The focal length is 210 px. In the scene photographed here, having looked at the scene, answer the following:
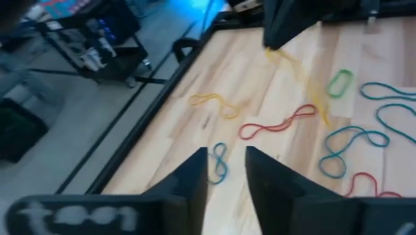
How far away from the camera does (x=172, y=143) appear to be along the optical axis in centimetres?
44.7

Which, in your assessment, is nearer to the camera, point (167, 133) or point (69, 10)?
point (167, 133)

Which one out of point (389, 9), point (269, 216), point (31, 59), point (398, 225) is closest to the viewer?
point (398, 225)

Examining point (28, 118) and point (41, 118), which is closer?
point (28, 118)

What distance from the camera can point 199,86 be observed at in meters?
0.535

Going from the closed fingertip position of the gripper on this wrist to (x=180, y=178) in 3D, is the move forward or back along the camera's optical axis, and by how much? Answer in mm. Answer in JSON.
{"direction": "back", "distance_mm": 40}

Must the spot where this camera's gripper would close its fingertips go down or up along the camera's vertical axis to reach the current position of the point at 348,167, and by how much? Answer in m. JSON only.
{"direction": "down", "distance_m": 0.050}

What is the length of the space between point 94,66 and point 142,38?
985 millimetres

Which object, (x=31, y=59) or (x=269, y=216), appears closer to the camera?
(x=269, y=216)

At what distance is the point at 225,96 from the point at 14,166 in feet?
8.982

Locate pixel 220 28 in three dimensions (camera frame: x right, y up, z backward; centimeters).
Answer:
(3.5, 29.9, -68.9)

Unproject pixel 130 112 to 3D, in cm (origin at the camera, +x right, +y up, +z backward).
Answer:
(-77.6, 7.0, -206.3)

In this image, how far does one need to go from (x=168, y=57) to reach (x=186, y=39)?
6.432 feet

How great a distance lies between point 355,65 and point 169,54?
93.43 inches

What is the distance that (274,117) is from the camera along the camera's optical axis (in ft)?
1.311

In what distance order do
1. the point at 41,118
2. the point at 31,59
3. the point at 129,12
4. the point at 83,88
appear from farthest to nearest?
the point at 31,59 → the point at 129,12 → the point at 83,88 → the point at 41,118

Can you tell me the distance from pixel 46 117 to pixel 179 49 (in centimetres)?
268.7

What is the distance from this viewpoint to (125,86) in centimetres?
241.3

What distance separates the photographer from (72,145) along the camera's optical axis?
6.774ft

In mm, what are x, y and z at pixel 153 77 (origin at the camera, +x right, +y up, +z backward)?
(-613, 458, -2316)

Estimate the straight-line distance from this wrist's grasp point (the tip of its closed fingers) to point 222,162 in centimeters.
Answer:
27.3

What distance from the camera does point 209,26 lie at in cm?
69.2

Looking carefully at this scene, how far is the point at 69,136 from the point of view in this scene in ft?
7.140

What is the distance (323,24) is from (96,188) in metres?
0.648

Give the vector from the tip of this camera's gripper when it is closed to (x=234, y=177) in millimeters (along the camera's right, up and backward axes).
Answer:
(33, -77, -243)

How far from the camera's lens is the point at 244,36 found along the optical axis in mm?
613

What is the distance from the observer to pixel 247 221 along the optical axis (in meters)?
0.303
